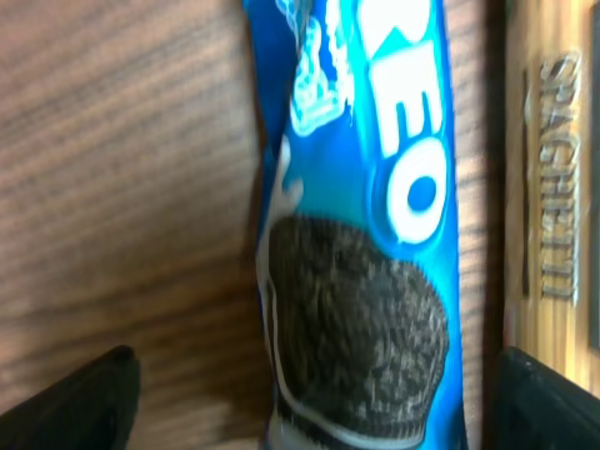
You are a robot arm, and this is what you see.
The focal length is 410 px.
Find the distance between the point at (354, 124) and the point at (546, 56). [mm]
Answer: 57 millimeters
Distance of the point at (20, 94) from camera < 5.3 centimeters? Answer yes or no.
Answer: no
